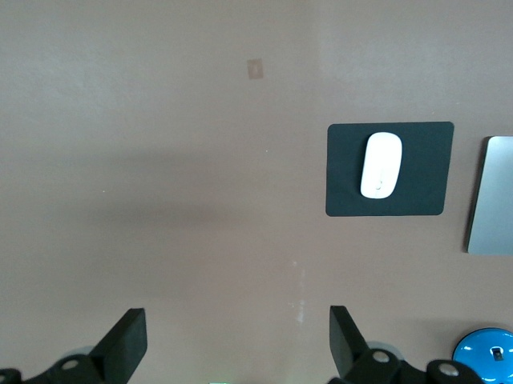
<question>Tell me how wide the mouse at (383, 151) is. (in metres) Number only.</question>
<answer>0.059</answer>
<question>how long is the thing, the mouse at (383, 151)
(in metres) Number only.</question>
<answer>0.112</answer>
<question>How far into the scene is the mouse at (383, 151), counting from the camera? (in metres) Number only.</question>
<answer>0.510</answer>
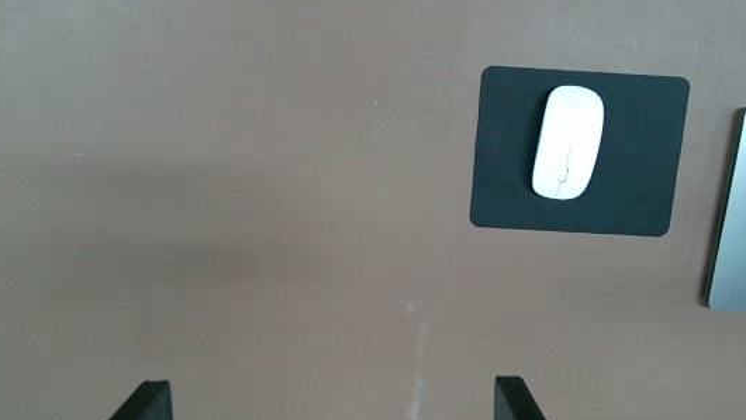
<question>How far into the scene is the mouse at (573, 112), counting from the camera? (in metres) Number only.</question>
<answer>0.528</answer>
